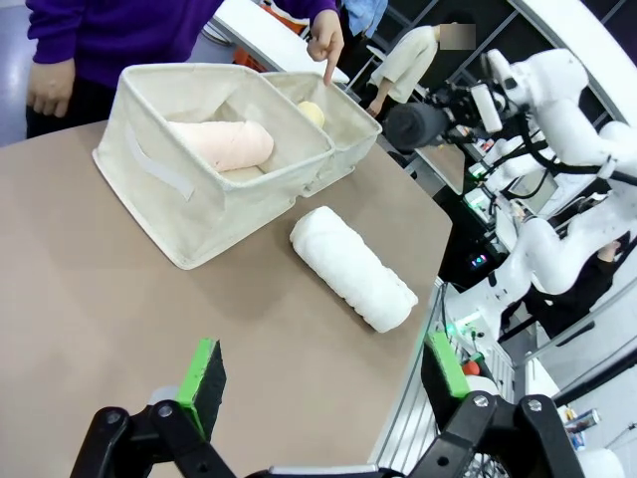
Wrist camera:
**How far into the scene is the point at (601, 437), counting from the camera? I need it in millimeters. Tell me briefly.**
Close to 1525 mm.

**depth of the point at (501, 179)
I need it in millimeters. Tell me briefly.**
Maybe 1872 mm.

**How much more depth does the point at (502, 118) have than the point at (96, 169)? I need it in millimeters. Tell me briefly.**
Around 143 mm, I think.

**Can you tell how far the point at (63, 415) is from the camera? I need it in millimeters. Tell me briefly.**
229 mm from the camera.

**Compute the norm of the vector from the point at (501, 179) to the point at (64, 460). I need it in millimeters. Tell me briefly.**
Roughly 2162 mm in a straight line.

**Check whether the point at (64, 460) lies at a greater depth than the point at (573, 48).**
no

